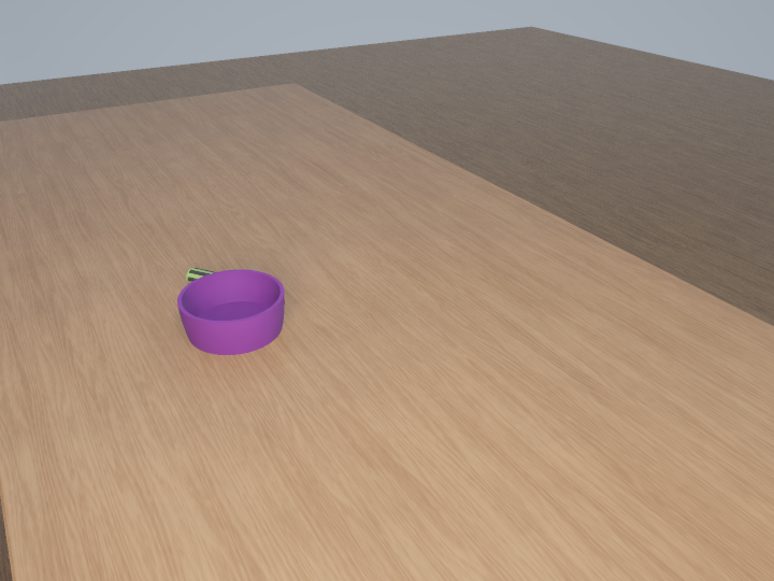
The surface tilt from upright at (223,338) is 6°.
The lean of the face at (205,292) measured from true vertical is 5°.
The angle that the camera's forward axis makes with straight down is 60°.
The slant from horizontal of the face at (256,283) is 86°.
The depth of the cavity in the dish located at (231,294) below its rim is 0.035 metres.
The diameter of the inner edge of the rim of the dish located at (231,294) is 0.095 metres.
